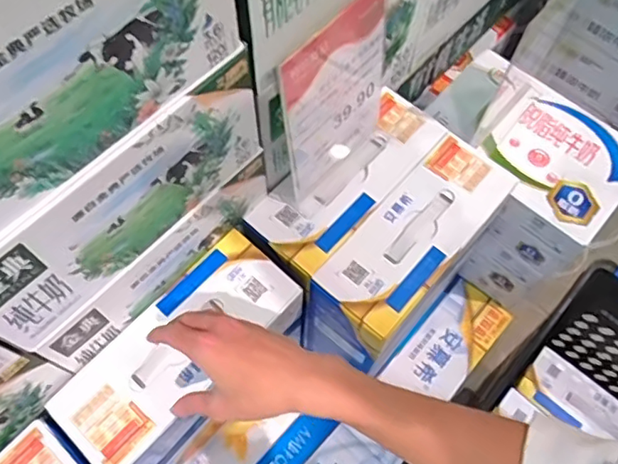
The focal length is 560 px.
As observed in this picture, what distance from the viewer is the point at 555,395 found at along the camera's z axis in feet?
3.240

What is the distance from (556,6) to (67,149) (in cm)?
81.1

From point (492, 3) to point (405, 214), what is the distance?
44.2cm

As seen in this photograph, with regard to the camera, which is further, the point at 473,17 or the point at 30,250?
the point at 473,17

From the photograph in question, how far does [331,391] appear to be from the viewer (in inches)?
15.48

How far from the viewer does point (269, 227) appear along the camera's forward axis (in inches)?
25.25

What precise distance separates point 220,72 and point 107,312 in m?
0.257

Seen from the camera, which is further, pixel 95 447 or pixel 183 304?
pixel 183 304

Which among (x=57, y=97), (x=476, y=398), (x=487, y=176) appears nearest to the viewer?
(x=57, y=97)

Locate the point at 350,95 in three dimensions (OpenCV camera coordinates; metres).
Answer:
(0.044, -0.144, 0.591)

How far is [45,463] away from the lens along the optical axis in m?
0.531

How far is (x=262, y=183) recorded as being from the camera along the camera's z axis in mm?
649

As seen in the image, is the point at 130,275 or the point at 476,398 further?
the point at 476,398

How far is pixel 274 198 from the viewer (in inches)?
25.68

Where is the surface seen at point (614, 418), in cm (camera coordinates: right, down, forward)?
(53.0, 32.4, 97.2)

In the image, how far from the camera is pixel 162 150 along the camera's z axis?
1.425 feet

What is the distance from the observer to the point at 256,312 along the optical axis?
596mm

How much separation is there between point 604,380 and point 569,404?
0.094m

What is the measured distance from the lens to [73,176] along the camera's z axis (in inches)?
15.16

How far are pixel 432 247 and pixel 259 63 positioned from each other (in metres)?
0.284

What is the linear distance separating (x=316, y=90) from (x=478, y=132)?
0.991ft

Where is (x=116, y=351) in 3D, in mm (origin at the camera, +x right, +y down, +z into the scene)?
(-199, 123, 579)

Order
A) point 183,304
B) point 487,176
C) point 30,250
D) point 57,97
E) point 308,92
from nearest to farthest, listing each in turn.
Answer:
point 57,97, point 30,250, point 308,92, point 183,304, point 487,176
